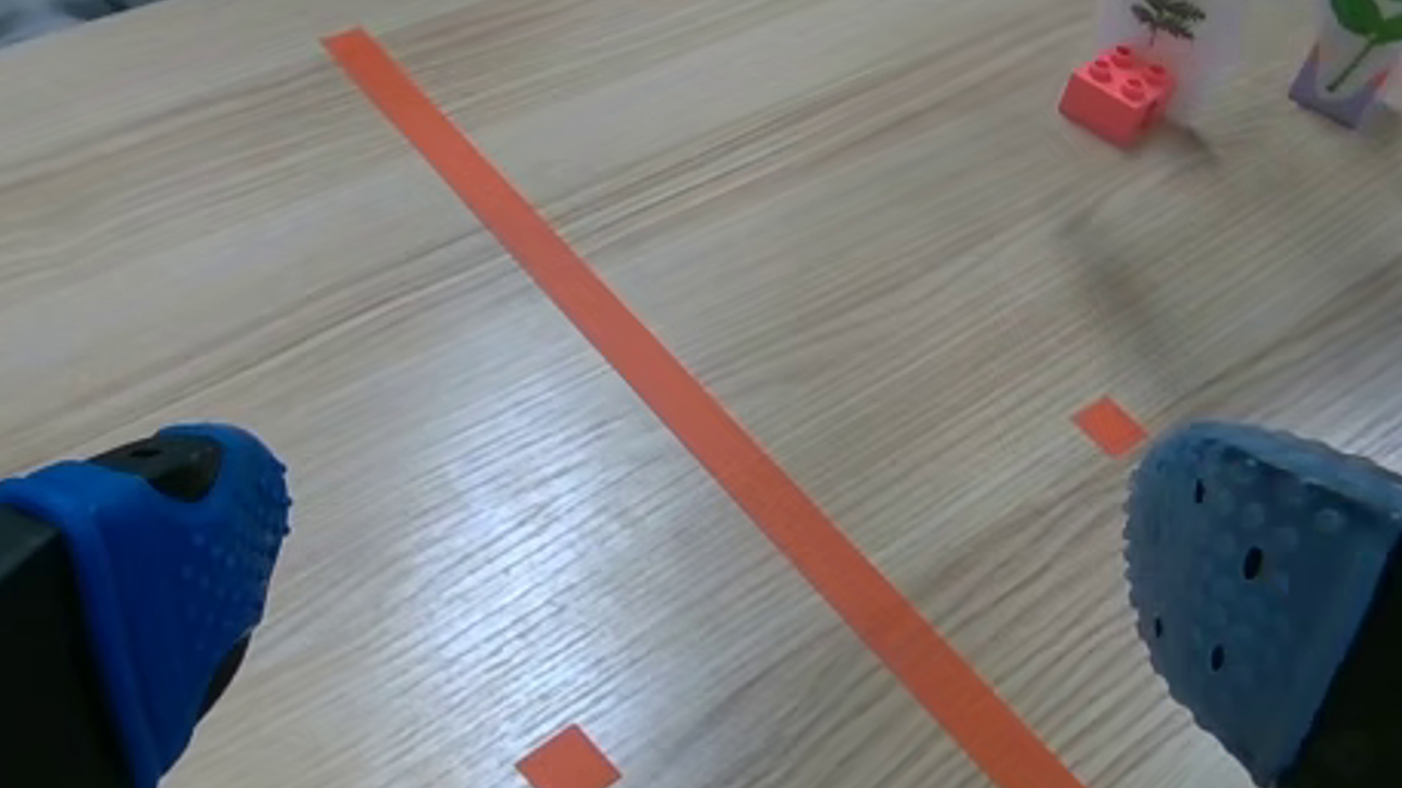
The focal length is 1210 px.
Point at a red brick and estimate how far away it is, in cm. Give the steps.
Pixel: (1115, 90)
Endpoints: (1078, 69), (1160, 118)
Size in pixels = √((1160 - 1078)² + (118 - 69)²) = 96 px
Actual size ≈ 3.9 cm
Depth = focal length · actual size / size in pixels = 1210 · 3.9 / 96 = 49.2 cm
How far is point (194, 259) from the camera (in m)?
0.433
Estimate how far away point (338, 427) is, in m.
0.390
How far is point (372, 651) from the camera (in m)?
0.342
